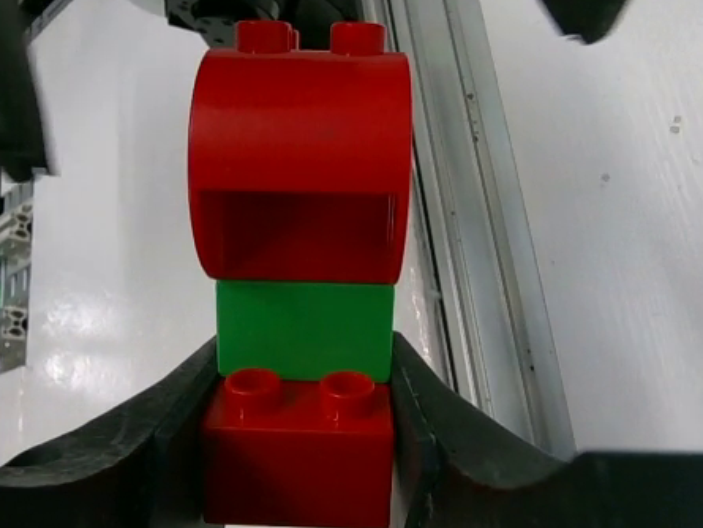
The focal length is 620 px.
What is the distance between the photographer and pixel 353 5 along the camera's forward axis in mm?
455

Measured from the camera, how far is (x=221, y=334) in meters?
0.109

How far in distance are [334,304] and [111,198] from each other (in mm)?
576

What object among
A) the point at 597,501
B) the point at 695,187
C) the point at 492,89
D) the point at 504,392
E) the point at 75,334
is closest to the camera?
the point at 597,501

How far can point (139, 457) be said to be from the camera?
7.4cm

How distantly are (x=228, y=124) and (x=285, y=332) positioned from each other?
38 millimetres

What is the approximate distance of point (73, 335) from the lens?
61.9cm

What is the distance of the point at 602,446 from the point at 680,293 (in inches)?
3.24

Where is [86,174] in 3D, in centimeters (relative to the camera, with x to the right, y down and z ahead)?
(-28.8, -9.7, 66.3)

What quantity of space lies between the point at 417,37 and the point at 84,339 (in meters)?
0.426

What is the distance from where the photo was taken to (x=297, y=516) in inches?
4.06

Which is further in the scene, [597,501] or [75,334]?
[75,334]

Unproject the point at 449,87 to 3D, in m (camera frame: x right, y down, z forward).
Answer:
(0.063, -0.113, 0.399)

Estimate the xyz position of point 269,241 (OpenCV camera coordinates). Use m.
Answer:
(-0.013, -0.004, 0.100)

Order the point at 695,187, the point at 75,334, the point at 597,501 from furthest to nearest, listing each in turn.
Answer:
1. the point at 75,334
2. the point at 695,187
3. the point at 597,501

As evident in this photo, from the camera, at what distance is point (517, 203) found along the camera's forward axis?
1.164 feet

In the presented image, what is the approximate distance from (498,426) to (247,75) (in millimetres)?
64

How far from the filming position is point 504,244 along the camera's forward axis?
35.6 centimetres

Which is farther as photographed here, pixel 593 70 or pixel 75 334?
pixel 75 334

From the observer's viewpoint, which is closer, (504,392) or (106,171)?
(504,392)

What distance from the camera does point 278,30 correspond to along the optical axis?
0.103 meters

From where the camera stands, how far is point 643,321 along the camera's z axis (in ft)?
0.990

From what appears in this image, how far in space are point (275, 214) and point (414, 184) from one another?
12.28 inches
